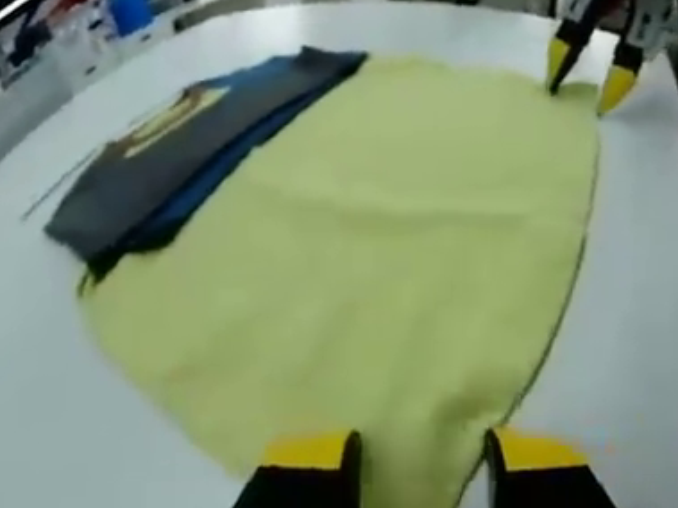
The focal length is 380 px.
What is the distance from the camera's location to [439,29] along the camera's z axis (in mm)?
456

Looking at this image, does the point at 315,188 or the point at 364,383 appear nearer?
the point at 364,383

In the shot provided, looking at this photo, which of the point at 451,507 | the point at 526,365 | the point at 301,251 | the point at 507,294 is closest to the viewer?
the point at 451,507

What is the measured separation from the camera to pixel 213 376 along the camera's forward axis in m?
0.154

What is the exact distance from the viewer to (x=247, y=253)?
7.92 inches

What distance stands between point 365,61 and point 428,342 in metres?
0.334

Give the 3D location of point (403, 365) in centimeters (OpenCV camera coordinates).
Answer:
(2.4, 4.3, 14.1)

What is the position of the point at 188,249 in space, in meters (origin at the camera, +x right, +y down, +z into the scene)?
(-0.090, -0.003, 0.213)

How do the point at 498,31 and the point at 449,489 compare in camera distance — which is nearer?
the point at 449,489

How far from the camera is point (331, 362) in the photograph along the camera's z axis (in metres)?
0.148

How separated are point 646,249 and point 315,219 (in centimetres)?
18.3

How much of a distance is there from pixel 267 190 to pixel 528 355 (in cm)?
17.8

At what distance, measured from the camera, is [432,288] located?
0.535ft

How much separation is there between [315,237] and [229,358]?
0.077 meters

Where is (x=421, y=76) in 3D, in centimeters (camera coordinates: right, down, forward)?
(7.2, -17.2, 33.1)

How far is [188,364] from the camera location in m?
0.160

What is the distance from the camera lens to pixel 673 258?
14.4cm

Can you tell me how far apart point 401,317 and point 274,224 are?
0.095m

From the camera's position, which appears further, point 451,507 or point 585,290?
point 585,290

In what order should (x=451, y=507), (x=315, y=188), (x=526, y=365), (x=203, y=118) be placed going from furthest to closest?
(x=203, y=118)
(x=315, y=188)
(x=526, y=365)
(x=451, y=507)

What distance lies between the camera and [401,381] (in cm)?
13.7

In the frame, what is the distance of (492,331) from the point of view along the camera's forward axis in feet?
0.468

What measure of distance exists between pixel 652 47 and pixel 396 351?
0.994 feet
